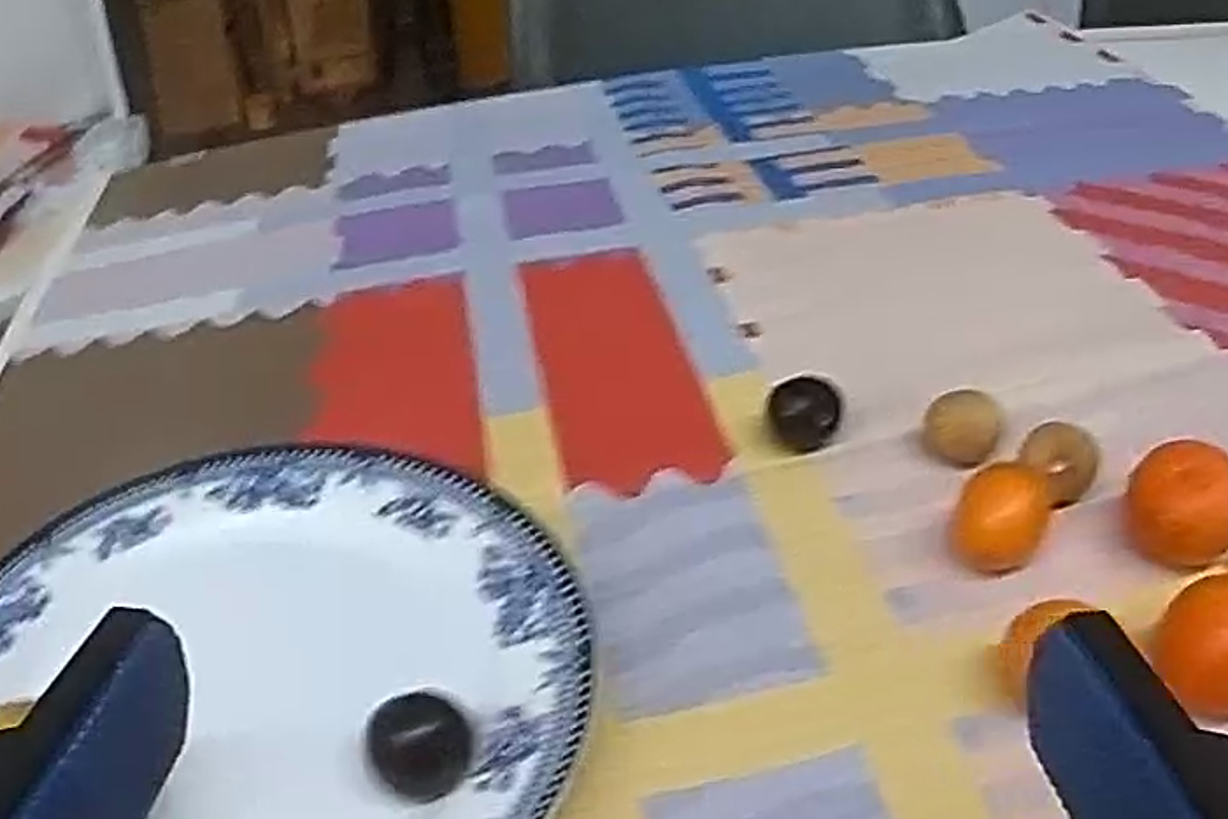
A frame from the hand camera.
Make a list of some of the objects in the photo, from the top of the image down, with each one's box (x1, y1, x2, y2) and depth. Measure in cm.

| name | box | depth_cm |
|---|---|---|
| black round fruit | [767, 375, 844, 454] | 36.9 |
| orange fruit | [947, 461, 1054, 573] | 30.6 |
| black round fruit | [365, 691, 474, 801] | 25.0 |

